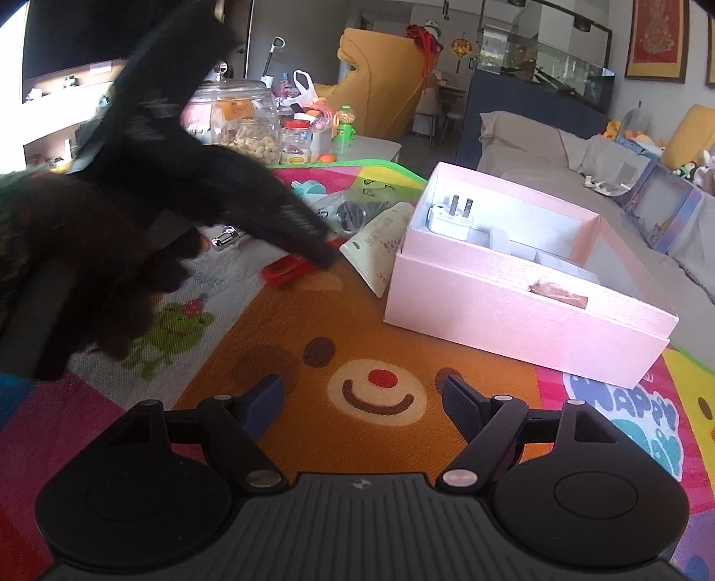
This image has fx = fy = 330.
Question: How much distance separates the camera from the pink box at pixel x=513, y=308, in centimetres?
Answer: 18.1 centimetres

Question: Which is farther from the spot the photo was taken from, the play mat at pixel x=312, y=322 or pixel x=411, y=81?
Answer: pixel x=411, y=81

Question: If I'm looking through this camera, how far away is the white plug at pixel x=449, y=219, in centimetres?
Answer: 32.1 centimetres

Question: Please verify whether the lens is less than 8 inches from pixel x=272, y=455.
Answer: yes

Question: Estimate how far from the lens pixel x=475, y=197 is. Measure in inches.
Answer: 12.8 inches

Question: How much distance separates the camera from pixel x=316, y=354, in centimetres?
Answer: 18.8 centimetres

